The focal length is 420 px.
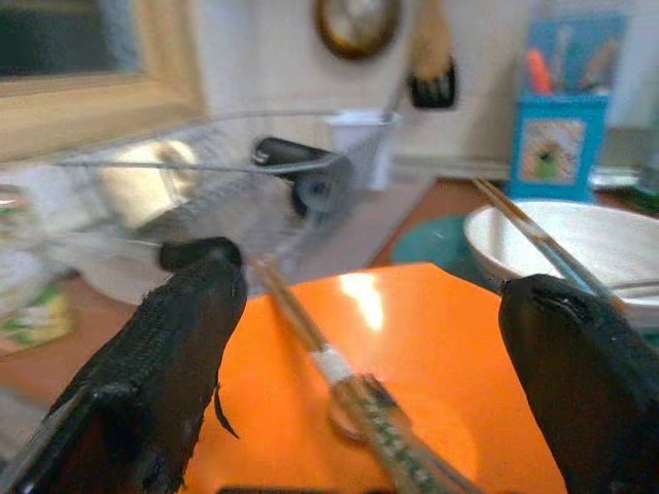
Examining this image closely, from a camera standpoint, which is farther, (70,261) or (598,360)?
(70,261)

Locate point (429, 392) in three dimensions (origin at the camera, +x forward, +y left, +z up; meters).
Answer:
(0.240, -0.056, -0.083)

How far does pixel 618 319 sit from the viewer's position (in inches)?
2.77

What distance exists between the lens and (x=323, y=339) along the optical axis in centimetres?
19.7

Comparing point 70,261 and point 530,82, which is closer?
point 70,261

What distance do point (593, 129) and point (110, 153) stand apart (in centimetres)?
56.7

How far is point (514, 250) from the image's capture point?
0.355 meters

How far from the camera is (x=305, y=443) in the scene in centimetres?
20.7

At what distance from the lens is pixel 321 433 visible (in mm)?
213

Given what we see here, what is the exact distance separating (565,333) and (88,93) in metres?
0.580

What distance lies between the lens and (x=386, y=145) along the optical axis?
553 millimetres

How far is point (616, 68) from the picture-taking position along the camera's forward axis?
51.0cm

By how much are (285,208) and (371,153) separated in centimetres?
15.0

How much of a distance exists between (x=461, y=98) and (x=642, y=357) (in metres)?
0.657

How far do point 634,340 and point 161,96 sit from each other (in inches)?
24.65

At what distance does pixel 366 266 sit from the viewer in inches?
15.67

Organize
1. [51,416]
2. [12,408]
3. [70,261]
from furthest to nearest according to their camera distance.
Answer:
[70,261] > [12,408] > [51,416]

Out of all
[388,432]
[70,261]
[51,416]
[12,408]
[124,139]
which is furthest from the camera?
[124,139]

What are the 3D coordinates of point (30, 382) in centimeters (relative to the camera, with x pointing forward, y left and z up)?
(29.3, 21.3, -9.4)

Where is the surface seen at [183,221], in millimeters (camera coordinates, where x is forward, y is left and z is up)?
(442, 158, 28)

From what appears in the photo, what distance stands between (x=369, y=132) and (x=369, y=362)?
0.342m

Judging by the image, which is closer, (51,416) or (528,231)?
(51,416)

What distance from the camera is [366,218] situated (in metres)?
0.499
